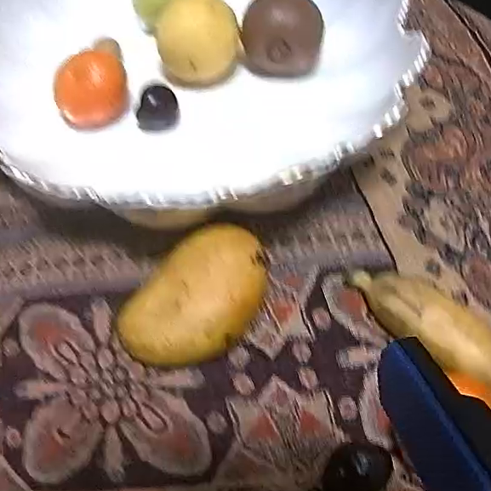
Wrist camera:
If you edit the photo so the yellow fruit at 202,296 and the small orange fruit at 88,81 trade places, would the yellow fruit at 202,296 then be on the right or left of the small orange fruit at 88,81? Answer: left
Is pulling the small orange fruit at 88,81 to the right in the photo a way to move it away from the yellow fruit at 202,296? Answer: no
